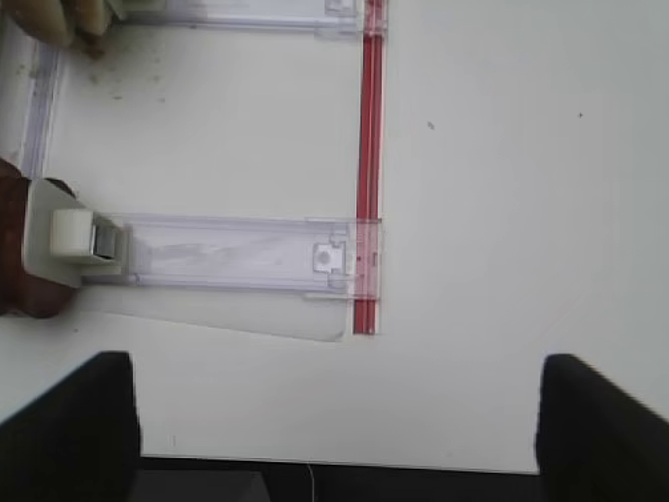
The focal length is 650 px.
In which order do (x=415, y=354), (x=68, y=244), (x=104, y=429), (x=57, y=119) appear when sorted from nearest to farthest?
(x=104, y=429), (x=68, y=244), (x=415, y=354), (x=57, y=119)

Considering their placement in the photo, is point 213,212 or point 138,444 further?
point 213,212

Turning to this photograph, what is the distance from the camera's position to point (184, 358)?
11.88 inches

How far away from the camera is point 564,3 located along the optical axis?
331 millimetres

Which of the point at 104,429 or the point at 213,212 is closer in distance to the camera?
the point at 104,429

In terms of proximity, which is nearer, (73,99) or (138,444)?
(138,444)

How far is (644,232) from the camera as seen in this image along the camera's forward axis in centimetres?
31.0

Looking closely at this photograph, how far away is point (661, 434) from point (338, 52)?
27.3 cm

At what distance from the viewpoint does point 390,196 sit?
1.031 feet

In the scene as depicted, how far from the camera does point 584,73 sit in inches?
12.77

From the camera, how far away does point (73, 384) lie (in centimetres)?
10.3

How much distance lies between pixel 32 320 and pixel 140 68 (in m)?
0.13

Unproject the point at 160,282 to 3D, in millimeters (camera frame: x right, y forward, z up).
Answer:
(-81, 305, -15)

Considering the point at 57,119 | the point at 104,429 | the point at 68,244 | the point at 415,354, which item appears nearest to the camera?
the point at 104,429

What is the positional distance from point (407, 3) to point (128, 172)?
0.544ft

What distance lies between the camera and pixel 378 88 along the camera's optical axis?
32.4cm

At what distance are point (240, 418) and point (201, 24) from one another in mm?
196

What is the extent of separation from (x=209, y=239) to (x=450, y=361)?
12.7 centimetres

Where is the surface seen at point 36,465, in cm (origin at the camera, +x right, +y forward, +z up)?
(-3.8, 8.5, -2.7)

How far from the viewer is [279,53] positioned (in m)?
0.33

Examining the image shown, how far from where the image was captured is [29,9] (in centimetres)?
26.5

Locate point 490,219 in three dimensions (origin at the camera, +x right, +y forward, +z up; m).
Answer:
(0.075, 0.312, 0.015)

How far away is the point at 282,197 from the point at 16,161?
0.431 feet
